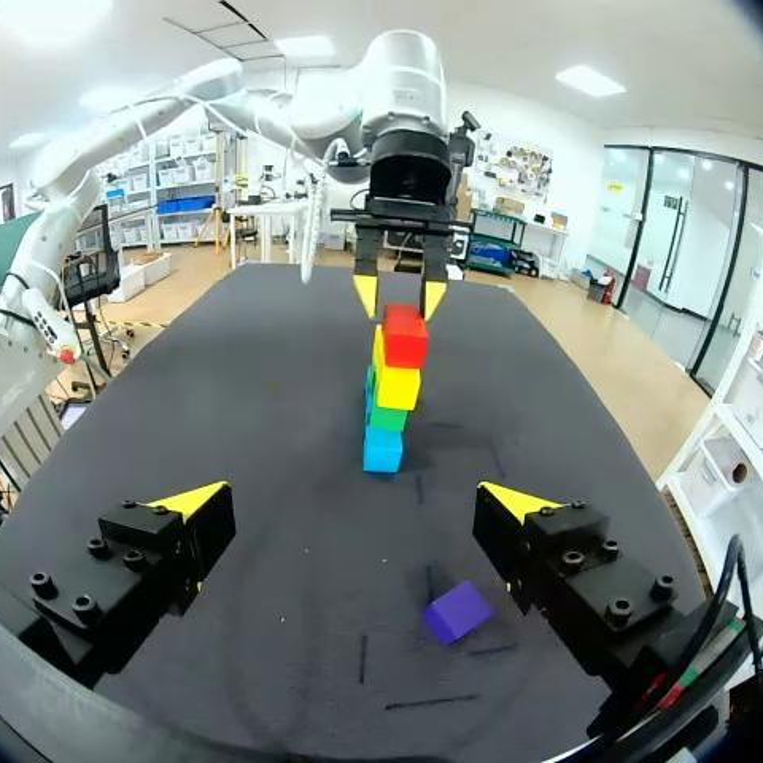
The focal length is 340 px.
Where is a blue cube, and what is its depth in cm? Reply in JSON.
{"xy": [382, 444], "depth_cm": 27.7}
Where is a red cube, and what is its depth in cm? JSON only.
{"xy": [407, 337], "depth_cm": 25.3}
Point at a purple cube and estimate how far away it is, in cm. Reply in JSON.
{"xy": [460, 611], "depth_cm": 15.6}
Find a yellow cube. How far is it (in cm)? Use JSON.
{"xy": [396, 385], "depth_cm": 26.6}
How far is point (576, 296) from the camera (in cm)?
372.4
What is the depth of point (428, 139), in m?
0.227
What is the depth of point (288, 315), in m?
0.540
